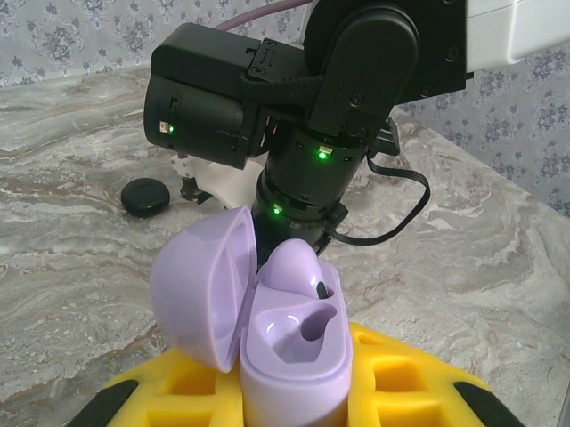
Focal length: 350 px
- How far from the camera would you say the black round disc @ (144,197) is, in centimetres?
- ~36.5 centimetres
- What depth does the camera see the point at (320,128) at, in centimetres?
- ~16.9 centimetres
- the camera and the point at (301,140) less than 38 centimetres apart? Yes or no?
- yes
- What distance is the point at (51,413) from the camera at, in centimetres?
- ~24.0 centimetres
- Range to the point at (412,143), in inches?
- ~24.1 inches
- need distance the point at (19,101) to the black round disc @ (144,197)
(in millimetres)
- ~248 millimetres
